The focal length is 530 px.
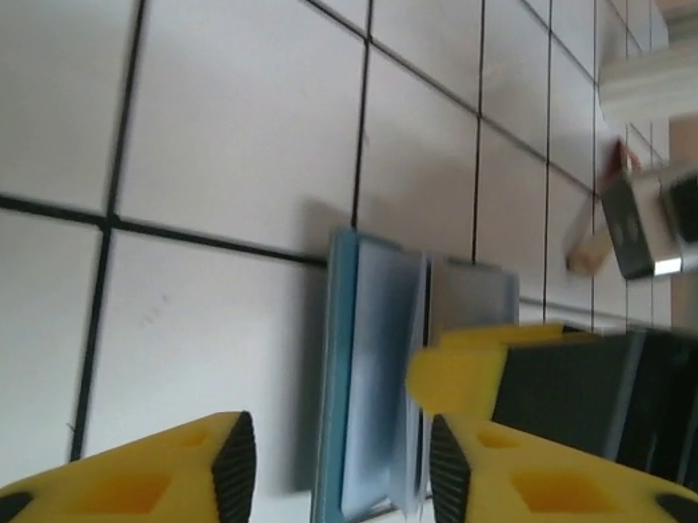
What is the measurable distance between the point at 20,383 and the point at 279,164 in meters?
0.104

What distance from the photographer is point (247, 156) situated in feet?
0.577

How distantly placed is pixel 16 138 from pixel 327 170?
0.109 m

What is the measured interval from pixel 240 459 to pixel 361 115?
166 mm

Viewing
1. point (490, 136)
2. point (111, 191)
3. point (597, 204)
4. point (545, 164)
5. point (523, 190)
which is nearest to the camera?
point (111, 191)

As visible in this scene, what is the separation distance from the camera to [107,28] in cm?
14.0

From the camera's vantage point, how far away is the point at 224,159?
0.554 ft

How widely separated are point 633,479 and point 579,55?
1.441 ft

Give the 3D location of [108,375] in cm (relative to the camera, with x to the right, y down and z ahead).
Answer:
(-6.5, 3.1, 14.0)

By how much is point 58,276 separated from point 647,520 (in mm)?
130

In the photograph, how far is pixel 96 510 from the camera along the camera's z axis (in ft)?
0.215

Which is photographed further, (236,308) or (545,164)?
(545,164)

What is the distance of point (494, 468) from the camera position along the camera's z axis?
7.1 centimetres

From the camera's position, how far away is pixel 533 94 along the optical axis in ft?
1.170

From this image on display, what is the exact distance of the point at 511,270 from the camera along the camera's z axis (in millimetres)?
325

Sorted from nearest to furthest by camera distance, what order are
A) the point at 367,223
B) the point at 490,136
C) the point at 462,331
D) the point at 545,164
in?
1. the point at 367,223
2. the point at 462,331
3. the point at 490,136
4. the point at 545,164

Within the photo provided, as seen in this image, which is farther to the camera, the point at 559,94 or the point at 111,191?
the point at 559,94

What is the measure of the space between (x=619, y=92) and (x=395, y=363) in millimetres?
372

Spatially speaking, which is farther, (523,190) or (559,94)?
(559,94)

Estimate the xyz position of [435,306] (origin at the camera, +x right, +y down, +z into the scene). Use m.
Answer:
(0.039, 0.020, 0.240)

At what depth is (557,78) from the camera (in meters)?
0.391

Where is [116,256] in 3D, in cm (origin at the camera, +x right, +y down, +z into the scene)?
(-6.4, -0.1, 14.2)

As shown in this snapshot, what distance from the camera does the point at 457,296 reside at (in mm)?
257
